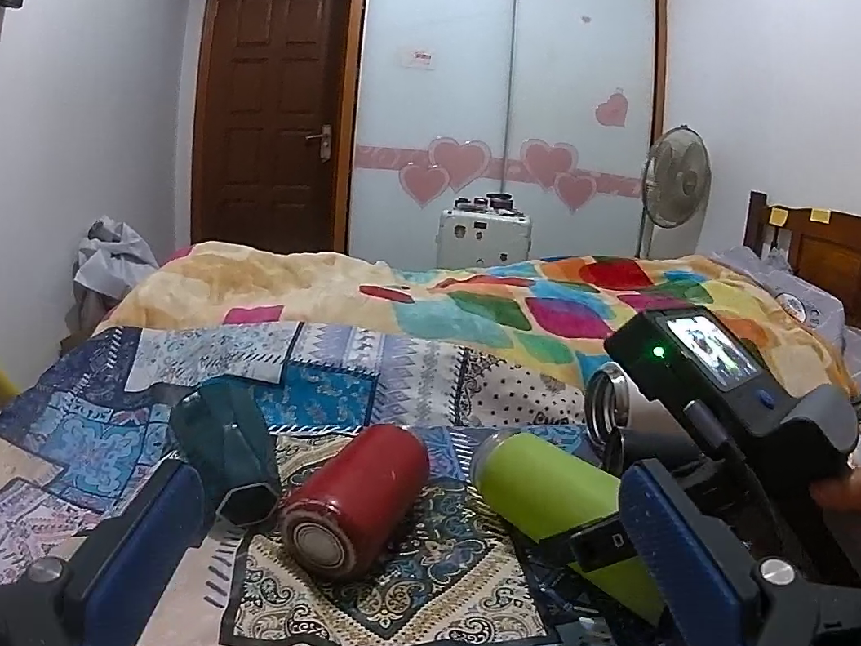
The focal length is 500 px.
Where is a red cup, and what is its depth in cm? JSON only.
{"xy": [353, 505], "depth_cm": 26.5}
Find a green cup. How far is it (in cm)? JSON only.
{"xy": [541, 505], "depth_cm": 29.3}
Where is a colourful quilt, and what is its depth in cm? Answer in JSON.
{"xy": [493, 301], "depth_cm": 92.2}
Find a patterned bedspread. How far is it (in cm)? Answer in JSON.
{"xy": [28, 489], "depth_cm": 40.5}
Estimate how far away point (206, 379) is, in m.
0.627
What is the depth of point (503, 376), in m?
0.695
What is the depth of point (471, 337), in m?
0.739
